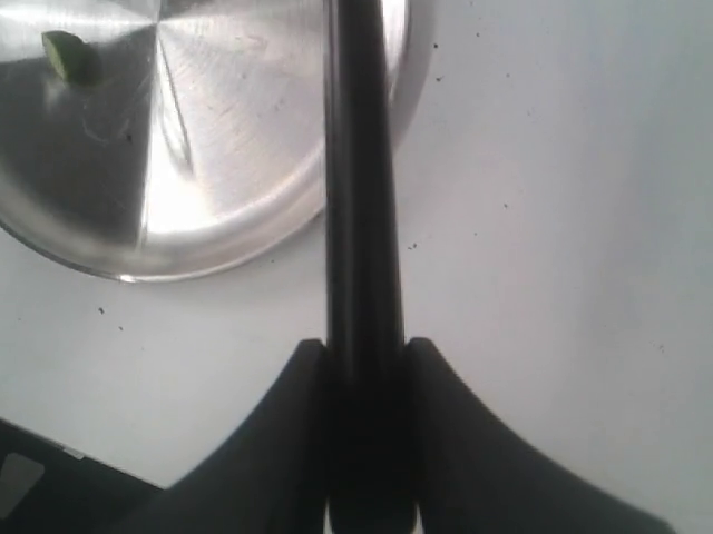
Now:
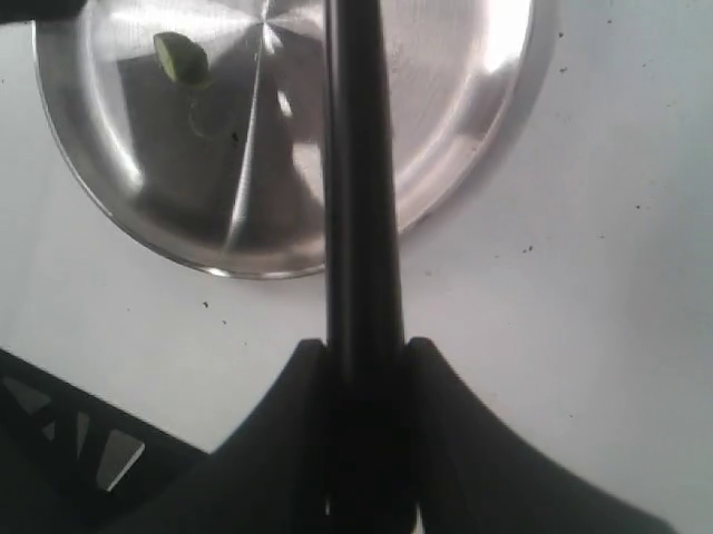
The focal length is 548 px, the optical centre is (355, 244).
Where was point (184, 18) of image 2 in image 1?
[74, 17]
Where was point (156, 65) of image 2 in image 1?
[46, 65]
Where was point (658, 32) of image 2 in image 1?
[521, 47]
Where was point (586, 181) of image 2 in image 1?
[463, 181]
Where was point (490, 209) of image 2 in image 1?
hidden
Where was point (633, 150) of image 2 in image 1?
[501, 152]
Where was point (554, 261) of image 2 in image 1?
[437, 254]
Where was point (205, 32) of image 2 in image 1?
[97, 33]
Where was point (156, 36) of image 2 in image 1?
[44, 34]
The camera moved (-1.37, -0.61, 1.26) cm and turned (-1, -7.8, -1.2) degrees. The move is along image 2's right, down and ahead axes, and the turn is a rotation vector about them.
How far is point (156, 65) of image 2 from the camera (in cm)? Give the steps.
Match in image 1: (46, 65)
Lens distortion: small
With the camera's turn undone = (46, 65) rotated by (1, 7.8, 1.2) degrees = (140, 61)
Disparity in x = 140 - 156 = -16 px
Pixels from centre = 140 - 355 = -215 px
Depth = (focal length · move right - pixels from centre · move ahead) / disparity = (548 · (-1.37) - (-215) · 1.26) / (-16) = (-750.76 - (-270.9)) / (-16) = -479.86 / (-16) = 30.0 cm
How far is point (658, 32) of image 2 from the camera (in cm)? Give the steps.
Match in image 1: (521, 47)
Lens distortion: small
With the camera's turn undone = (521, 47) rotated by (1, 7.8, 1.2) degrees = (613, 30)
Disparity in x = 613 - 658 = -45 px
Pixels from centre = 613 - 355 = 258 px
Depth = (focal length · move right - pixels from centre · move ahead) / disparity = (548 · (-1.37) - 258 · 1.26) / (-45) = (-750.76 - 325.08) / (-45) = -1075.84 / (-45) = 23.9 cm
